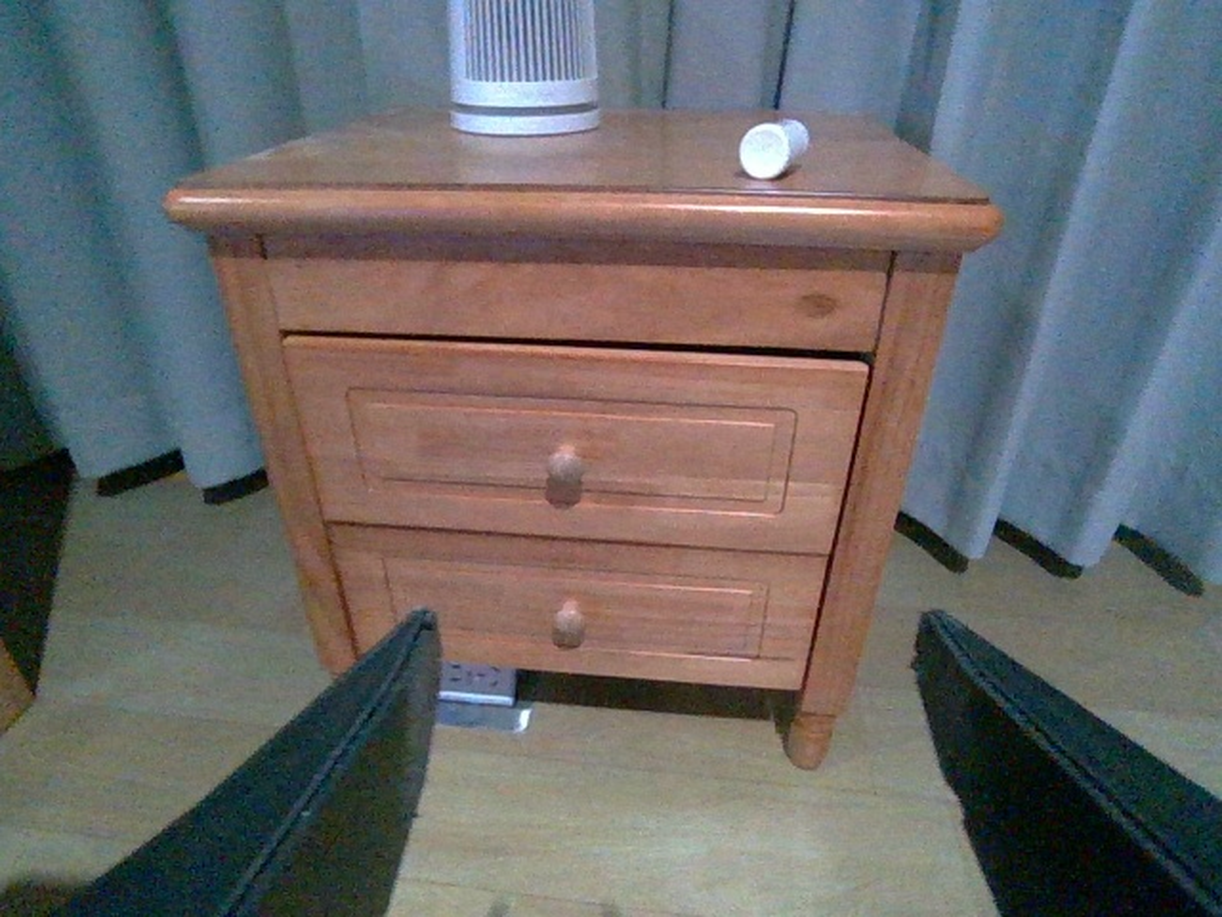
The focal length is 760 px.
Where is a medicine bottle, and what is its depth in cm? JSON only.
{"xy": [774, 149], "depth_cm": 43.8}
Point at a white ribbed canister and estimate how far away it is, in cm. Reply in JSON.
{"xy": [524, 65], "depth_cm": 59.9}
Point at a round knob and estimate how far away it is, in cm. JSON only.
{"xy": [562, 472], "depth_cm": 52.1}
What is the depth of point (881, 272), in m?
0.440
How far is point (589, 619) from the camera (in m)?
0.606
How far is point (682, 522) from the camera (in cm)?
53.9
